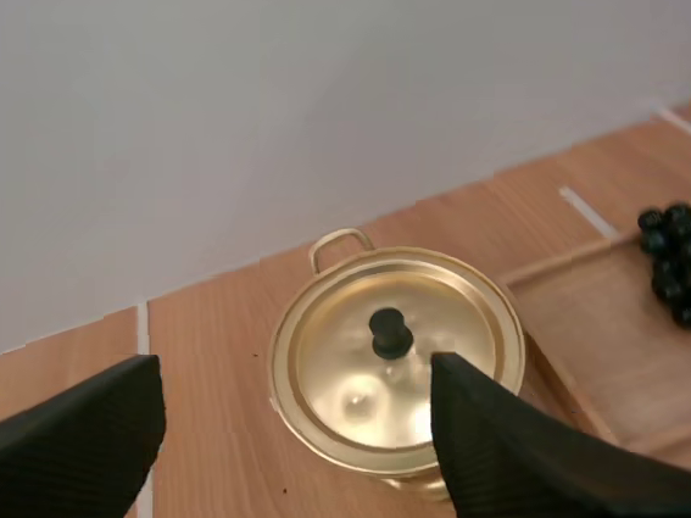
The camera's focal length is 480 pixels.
Is the spot at pixel (397, 366) in front of the spot at pixel (174, 319), as seen from the camera? Yes or no?
Answer:
yes
Is the distance from the camera to the spot at pixel (115, 462) smaller than the distance from the camera to the spot at pixel (435, 54)? Yes or no?
Answer:
yes
Range to the spot at pixel (384, 70) in centimetres? Just the number.
Answer:
40.2
How far into the scene is the spot at pixel (268, 202), counting from the camera in centimetres? Just the number.
Answer:
45.5
So how far away from us is the spot at pixel (575, 389) in this picture in centimetres? Just the number.
Answer:
30.6
Quick check: how far is the spot at pixel (575, 389) from the spot at pixel (435, 54) in centimetres? Just the number.
Answer:
29.0
